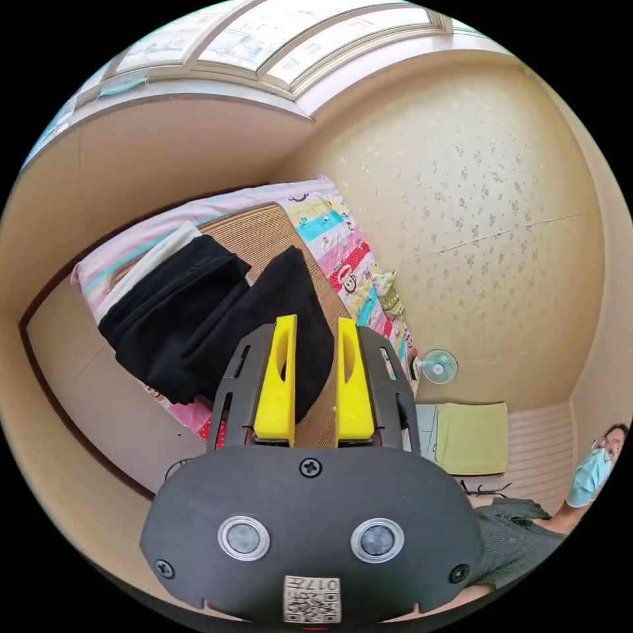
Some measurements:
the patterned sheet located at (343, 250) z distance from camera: 1.13 m
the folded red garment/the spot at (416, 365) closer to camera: not in the image
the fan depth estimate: 1.51 m
